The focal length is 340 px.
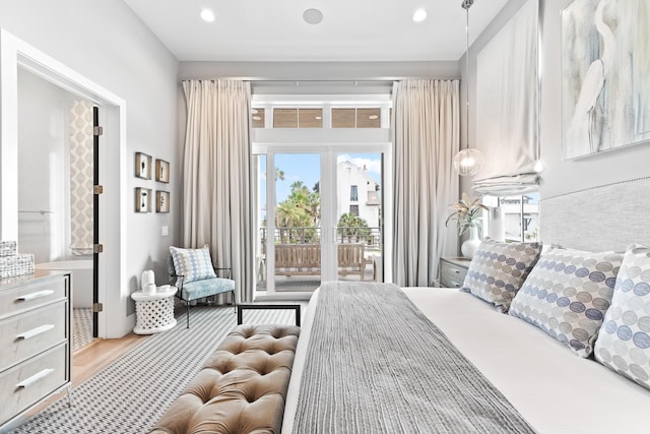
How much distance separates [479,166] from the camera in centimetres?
344

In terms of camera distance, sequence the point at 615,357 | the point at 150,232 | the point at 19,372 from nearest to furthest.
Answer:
the point at 615,357, the point at 19,372, the point at 150,232

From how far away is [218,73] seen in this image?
4.24m

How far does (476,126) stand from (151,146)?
355 cm

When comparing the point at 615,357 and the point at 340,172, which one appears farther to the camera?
the point at 340,172

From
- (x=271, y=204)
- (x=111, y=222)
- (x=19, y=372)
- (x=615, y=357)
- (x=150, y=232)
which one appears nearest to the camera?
(x=615, y=357)

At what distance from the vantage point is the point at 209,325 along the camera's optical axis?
11.3ft

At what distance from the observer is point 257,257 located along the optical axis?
4453 mm

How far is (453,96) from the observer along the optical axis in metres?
4.14

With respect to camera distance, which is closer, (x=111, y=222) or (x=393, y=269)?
(x=111, y=222)

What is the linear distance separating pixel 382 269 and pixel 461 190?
1.42m

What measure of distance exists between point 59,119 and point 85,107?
10.8 inches

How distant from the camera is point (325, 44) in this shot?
3842 millimetres

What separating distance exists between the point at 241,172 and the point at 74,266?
6.65ft

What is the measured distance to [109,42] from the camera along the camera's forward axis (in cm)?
292

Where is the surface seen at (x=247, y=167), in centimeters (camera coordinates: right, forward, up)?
(-96, 418, 62)

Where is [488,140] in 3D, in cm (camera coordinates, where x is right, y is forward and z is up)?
(167, 347, 78)

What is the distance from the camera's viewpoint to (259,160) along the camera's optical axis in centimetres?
445

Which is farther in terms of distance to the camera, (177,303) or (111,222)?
(177,303)

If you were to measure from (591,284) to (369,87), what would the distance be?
3.53 meters

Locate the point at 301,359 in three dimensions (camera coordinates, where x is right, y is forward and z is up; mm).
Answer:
(-93, 1316, -554)

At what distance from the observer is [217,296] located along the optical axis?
4.19m

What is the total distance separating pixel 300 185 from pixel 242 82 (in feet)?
4.75
